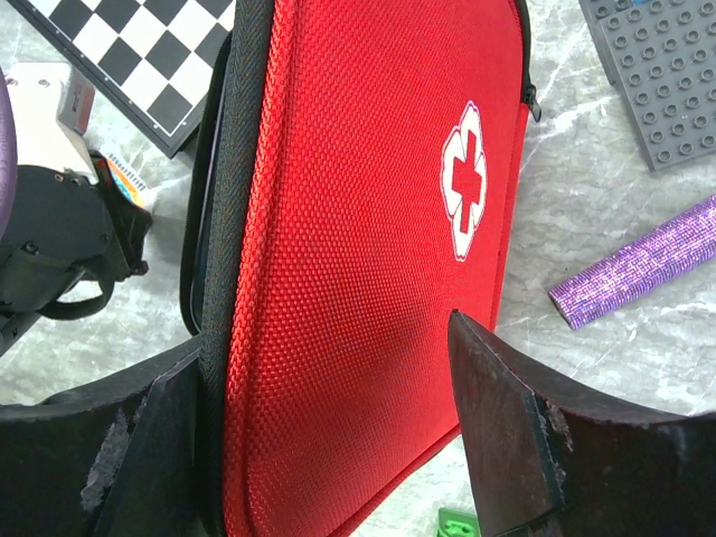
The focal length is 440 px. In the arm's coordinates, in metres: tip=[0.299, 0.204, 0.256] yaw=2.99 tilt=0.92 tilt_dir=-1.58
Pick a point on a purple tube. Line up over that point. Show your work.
Purple tube: pixel (682, 243)
Where the gripper would land: (350, 320)
Error right in the picture ≈ 0.202 m
Error up in the picture ≈ 0.043 m
Picture right, in the arm's axes = (cos(yaw), sin(yaw)) = (cos(2.99), sin(2.99)) = (-0.989, 0.151)
Picture up, in the arm's axes = (-sin(yaw), cos(yaw)) = (-0.151, -0.989)
Move = error right × picture right + error up × picture up = 0.202 × (-0.989, 0.151) + 0.043 × (-0.151, -0.989) = (-0.206, -0.012) m
Target = tip + move = (0.299, 0.204) + (-0.206, -0.012) = (0.093, 0.192) m
Distance to move = √((-0.206)² + (-0.012)²) = 0.206 m
Lined up before moving (within 0.02 m)? 0.206 ≥ 0.02, so no
